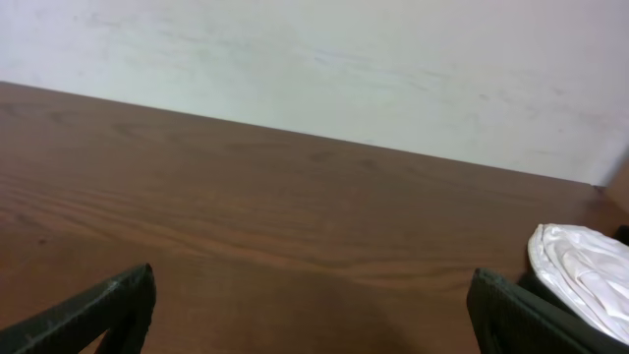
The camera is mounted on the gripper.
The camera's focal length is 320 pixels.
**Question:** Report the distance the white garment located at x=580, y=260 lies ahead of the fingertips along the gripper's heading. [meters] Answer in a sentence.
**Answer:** The forward distance from the fingertips along the gripper's pointing direction to the white garment located at x=580, y=260 is 0.22 meters.

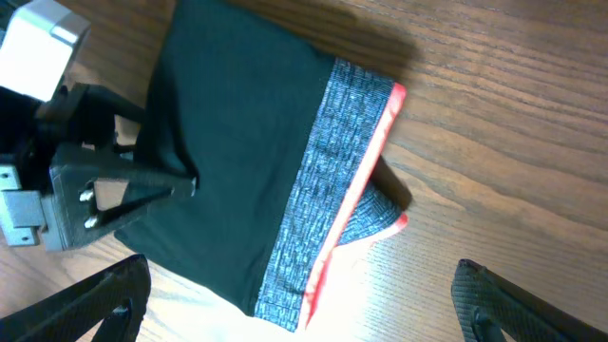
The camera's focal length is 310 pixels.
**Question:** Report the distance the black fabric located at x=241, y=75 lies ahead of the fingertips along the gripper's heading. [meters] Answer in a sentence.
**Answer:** The forward distance from the fingertips along the gripper's pointing direction to the black fabric located at x=241, y=75 is 0.15 meters.

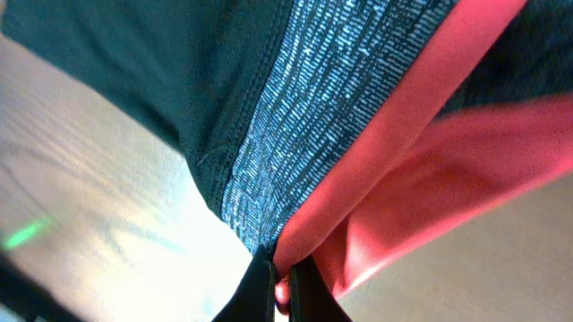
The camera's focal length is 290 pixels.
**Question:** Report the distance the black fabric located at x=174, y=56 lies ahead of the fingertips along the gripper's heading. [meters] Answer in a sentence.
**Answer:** The forward distance from the fingertips along the gripper's pointing direction to the black fabric located at x=174, y=56 is 0.09 meters.

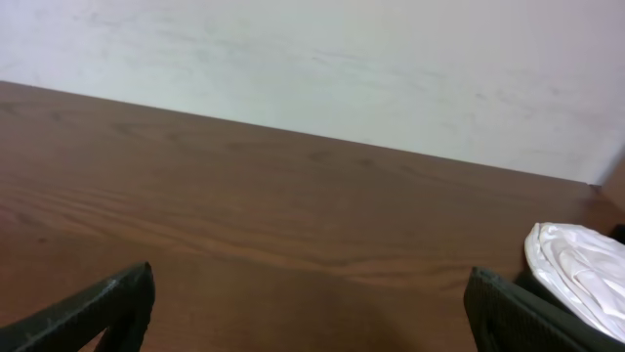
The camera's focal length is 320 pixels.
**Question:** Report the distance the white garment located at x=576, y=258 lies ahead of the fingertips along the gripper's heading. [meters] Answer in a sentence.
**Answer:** The forward distance from the fingertips along the gripper's pointing direction to the white garment located at x=576, y=258 is 0.22 meters.

